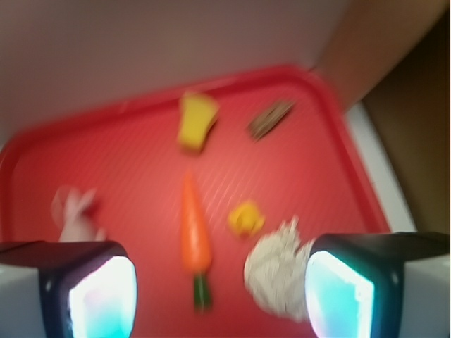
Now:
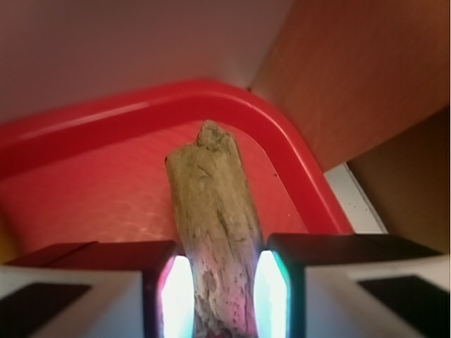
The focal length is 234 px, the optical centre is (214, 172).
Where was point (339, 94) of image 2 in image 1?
[344, 69]
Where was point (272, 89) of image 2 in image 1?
[317, 67]
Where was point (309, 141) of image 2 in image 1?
[333, 93]
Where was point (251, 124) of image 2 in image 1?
[305, 85]
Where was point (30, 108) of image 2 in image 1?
[208, 74]
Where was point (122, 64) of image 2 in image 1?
[247, 56]
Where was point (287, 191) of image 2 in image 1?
[320, 120]
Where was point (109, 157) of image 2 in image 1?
[236, 97]
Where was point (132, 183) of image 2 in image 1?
[245, 109]
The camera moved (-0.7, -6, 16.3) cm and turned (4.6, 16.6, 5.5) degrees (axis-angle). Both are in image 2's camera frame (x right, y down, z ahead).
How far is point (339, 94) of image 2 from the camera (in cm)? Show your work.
In image 1: (344, 69)
Lens distortion: too large to triangulate
Estimated depth ≈ 11.1 cm
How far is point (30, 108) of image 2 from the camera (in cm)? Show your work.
In image 1: (208, 74)
Lens distortion: too large to triangulate
Estimated depth ≈ 10.6 cm
